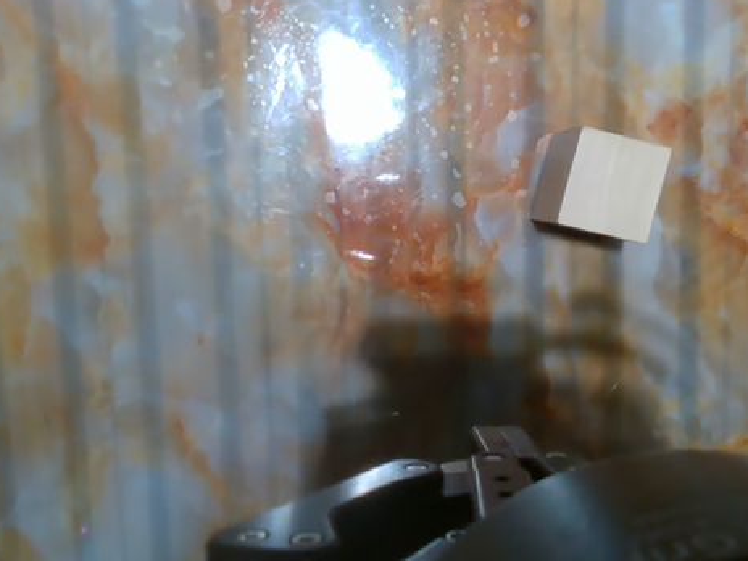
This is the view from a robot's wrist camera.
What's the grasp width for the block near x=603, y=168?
roughly 0.063 m
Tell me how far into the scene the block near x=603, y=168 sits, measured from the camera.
roughly 0.371 m
